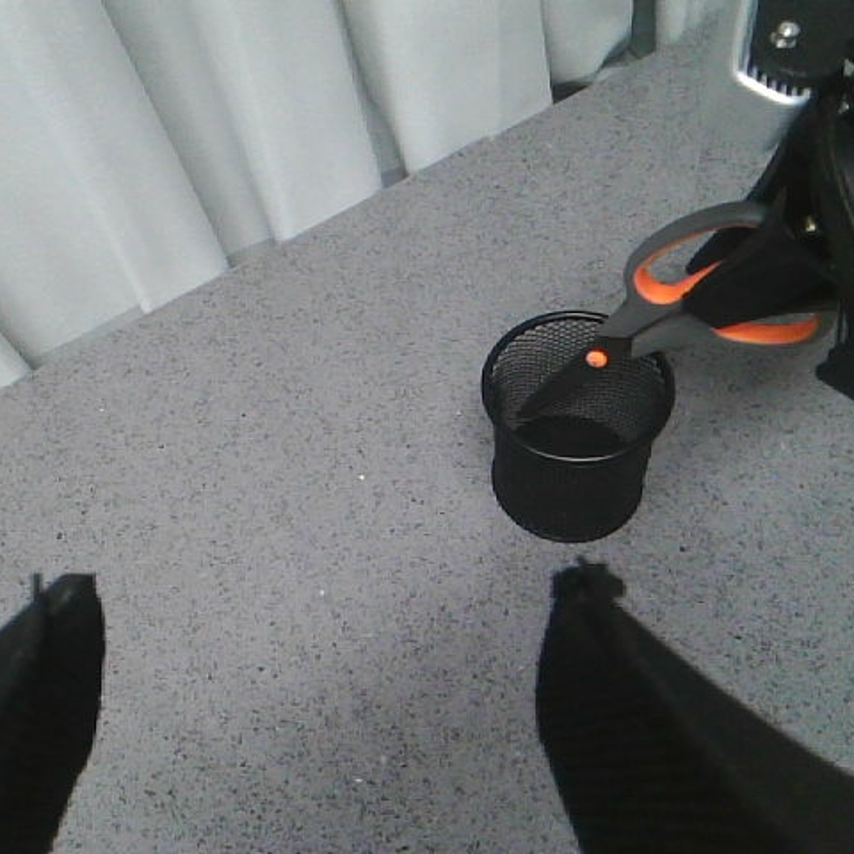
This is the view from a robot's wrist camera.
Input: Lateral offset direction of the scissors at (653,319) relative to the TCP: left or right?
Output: To reach the scissors at (653,319), the hand has to go right.
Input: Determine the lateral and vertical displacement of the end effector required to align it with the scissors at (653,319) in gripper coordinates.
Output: In the tool frame, pointing the fingers straight at the scissors at (653,319) calls for a shift of 15.1 cm right and 3.6 cm down.
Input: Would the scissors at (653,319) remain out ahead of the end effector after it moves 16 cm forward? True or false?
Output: true
